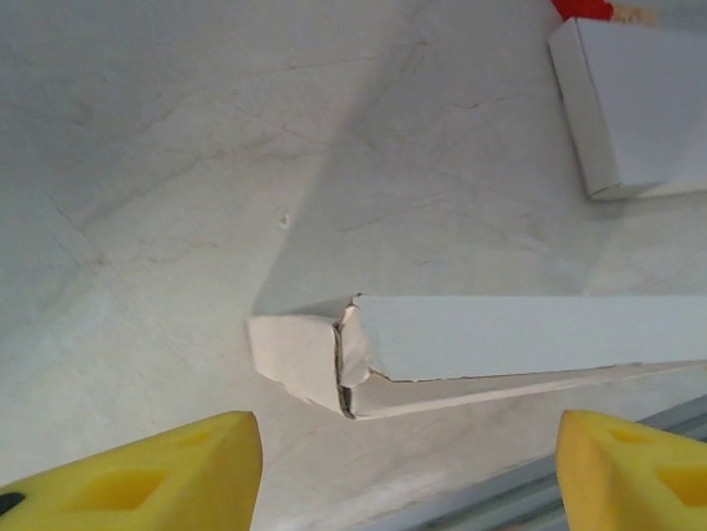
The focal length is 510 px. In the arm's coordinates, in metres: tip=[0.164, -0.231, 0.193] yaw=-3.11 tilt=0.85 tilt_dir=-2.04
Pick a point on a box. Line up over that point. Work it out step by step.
Box: pixel (402, 355)
Going straight down, the gripper lands at: (232, 405)
Offset right in the image ~ 0.019 m
Offset up in the image ~ 0.017 m
Image right, in the arm's axes = (cos(yaw), sin(yaw)) = (cos(-3.11), sin(-3.11)) = (-1.000, -0.032)
Image up, in the arm's axes = (-sin(yaw), cos(yaw)) = (0.032, -1.000)
Move = offset right * image right + offset up * image up = 0.019 * (-1.000, -0.032) + 0.017 * (0.032, -1.000) = (-0.018, -0.018) m
Target = tip + move = (0.164, -0.231) + (-0.018, -0.018) = (0.146, -0.249) m
Distance to move = sqrt((-0.018)**2 + (-0.018)**2) = 0.025 m
Lined up before moving (within 0.02 m)? 0.025 >= 0.02, so no
